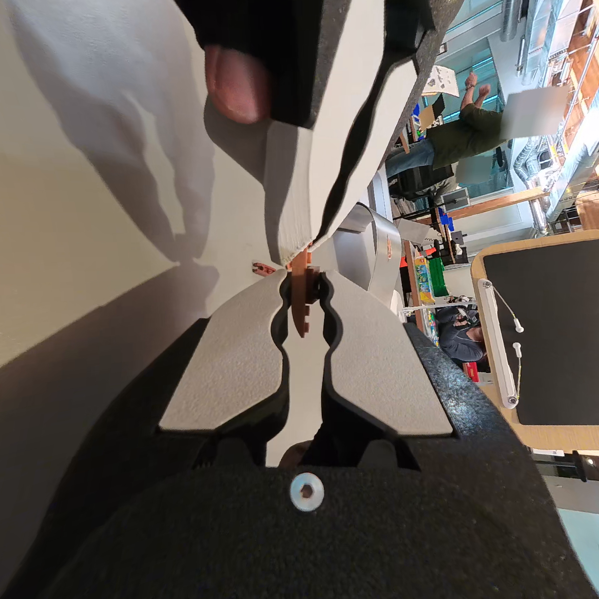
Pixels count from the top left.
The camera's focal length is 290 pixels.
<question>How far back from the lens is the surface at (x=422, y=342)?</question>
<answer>I'd estimate 8.8 cm.</answer>
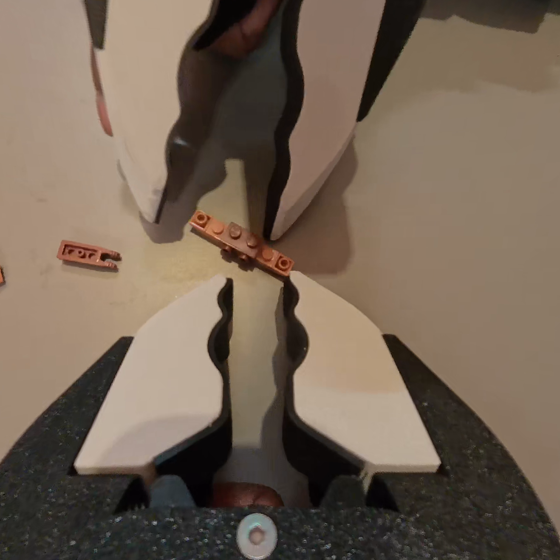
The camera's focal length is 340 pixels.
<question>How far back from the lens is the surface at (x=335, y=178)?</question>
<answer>I'd estimate 17.4 cm.</answer>
